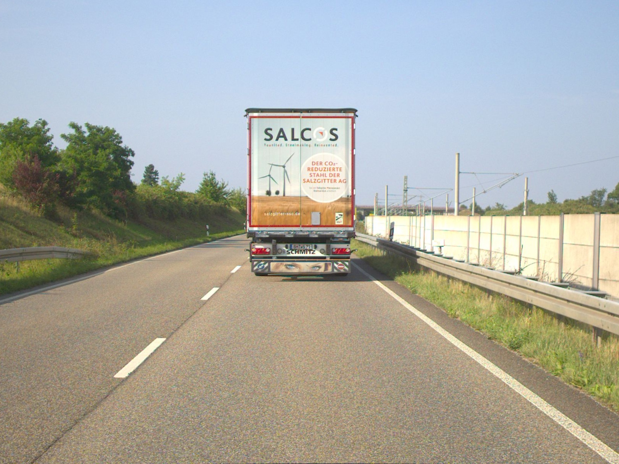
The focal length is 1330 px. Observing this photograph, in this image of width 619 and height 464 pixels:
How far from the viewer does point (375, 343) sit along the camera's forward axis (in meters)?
16.4

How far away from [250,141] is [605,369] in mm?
19024

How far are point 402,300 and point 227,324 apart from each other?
627 centimetres

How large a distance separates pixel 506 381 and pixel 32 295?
50.3ft

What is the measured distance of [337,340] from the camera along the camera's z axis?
16591 millimetres

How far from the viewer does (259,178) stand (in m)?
30.3

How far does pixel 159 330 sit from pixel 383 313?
4.59 m

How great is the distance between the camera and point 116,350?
50.5ft

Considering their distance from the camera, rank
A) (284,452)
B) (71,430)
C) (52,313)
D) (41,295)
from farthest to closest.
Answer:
(41,295) → (52,313) → (71,430) → (284,452)

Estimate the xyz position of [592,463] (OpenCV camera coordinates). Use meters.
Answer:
(1.78, 1.44, 8.30)

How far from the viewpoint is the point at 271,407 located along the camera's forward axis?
420 inches

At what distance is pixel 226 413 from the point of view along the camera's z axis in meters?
10.3

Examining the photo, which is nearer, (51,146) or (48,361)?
(48,361)

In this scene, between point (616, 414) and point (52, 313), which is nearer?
point (616, 414)

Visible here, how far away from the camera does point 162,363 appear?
14.0 m

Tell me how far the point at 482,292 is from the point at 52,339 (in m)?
8.63

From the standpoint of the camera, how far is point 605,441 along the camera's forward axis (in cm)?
911

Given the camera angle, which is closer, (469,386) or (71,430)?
(71,430)

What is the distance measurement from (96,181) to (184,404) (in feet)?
209

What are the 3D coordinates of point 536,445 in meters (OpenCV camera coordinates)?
(1.54, 1.44, 8.99)

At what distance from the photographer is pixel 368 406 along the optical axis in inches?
424

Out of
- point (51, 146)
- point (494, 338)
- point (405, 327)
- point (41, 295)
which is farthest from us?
point (51, 146)

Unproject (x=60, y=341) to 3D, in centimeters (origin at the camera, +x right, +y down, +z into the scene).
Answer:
(-307, 134, 1639)
